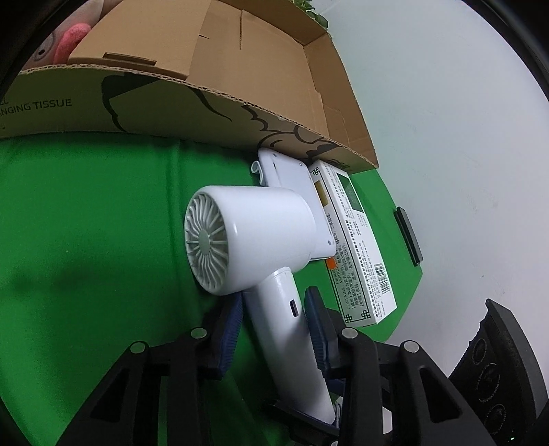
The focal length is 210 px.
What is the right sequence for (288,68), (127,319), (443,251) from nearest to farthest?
(127,319)
(288,68)
(443,251)

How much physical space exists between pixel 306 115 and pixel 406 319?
2.271 feet

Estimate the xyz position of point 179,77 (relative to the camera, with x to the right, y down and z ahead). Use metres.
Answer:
(-0.055, -0.092, 0.086)

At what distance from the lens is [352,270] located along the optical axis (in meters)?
0.190

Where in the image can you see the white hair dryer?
[254, 236]

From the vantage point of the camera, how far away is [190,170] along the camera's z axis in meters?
0.149

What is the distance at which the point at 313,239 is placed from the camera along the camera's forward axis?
122 mm

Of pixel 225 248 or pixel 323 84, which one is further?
pixel 323 84

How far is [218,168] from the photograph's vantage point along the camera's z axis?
16.8 cm

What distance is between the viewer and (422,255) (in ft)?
1.814

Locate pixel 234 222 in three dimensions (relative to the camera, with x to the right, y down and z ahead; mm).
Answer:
(-18, -7, 92)

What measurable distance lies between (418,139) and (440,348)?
710 millimetres

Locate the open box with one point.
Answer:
[205,85]

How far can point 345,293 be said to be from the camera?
0.194m

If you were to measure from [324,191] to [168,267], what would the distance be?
0.169 meters

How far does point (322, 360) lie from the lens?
0.072 m

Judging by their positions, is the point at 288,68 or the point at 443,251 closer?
the point at 288,68

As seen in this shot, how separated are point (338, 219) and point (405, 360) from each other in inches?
6.38

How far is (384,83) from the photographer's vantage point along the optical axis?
550 mm
